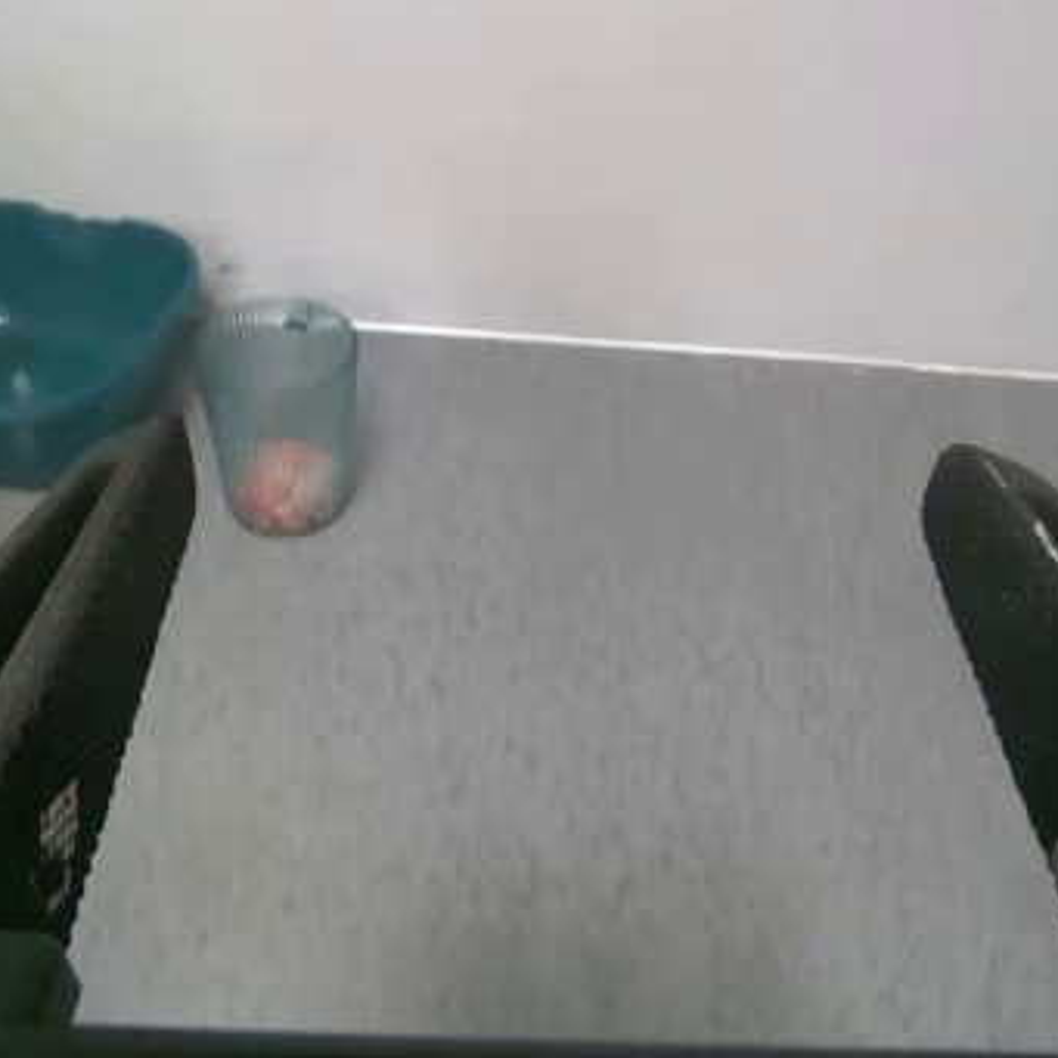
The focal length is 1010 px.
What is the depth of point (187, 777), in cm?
45.4
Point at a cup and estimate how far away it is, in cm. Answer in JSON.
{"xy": [277, 411], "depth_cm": 51.0}
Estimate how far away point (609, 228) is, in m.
0.666
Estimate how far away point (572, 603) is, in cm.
54.6
